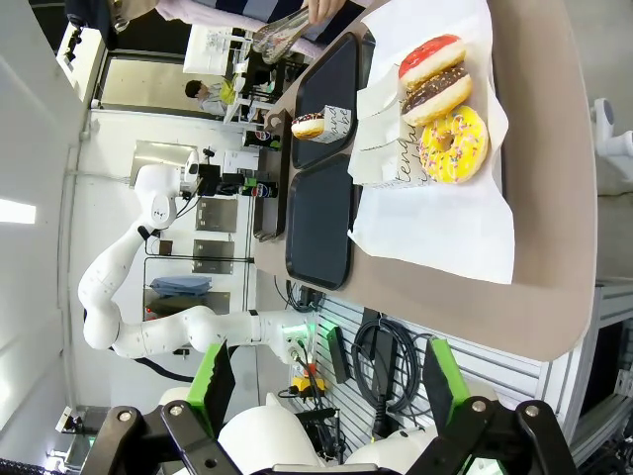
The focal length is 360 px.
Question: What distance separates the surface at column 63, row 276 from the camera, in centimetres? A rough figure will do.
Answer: 343 centimetres

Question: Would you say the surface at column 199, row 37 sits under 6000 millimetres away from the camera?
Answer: yes

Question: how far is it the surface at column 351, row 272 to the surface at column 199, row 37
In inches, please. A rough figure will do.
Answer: 107 inches

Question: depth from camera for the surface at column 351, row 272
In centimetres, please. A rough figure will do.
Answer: 65 centimetres

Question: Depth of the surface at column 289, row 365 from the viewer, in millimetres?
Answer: 1169 millimetres

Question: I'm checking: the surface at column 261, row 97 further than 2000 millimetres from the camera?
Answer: yes

